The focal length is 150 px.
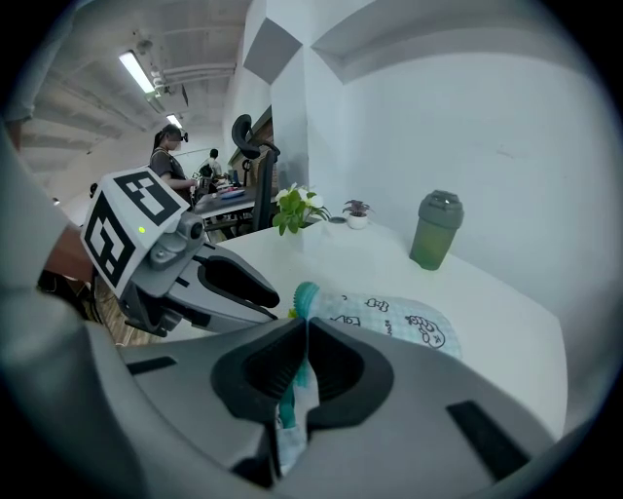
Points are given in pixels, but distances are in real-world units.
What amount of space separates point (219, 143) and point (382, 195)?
561.8 centimetres

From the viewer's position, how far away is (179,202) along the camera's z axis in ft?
0.37

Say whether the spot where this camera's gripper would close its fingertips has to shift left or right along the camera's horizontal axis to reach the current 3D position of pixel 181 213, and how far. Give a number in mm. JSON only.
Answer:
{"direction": "left", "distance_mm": 112}

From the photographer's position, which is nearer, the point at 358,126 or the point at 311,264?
the point at 311,264

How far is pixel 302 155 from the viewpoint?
568 mm

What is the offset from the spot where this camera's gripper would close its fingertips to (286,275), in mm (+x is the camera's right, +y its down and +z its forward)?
(-40, 1, 167)

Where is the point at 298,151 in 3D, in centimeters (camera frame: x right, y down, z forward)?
(-5.8, -42.0, 58.3)

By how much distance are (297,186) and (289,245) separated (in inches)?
16.69

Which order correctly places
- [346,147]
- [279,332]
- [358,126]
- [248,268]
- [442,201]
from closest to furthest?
[279,332] < [248,268] < [442,201] < [358,126] < [346,147]

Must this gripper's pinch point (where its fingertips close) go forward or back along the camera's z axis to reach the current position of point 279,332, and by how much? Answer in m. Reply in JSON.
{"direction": "back", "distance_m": 0.025}

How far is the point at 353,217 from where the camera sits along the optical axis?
42.3 centimetres

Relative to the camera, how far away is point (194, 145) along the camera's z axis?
3330mm

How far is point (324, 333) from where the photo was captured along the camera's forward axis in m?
0.08

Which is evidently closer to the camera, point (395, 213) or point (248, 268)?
point (248, 268)

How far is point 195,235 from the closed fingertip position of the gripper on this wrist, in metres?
0.12

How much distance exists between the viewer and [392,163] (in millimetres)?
438

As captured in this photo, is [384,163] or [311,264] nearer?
[311,264]

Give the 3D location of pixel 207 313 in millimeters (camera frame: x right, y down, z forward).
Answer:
(-80, 52, 94)

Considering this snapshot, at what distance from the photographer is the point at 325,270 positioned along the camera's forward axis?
0.925 ft

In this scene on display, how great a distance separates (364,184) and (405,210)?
20.5 cm

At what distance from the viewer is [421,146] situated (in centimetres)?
33.4

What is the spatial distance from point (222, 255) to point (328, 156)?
23.66 inches

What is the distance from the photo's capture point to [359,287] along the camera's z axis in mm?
240

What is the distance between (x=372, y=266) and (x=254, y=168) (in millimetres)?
2407

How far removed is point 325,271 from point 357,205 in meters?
0.24

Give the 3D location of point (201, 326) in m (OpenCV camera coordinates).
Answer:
(-0.094, 0.068, 0.099)

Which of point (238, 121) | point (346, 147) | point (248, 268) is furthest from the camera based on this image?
point (346, 147)
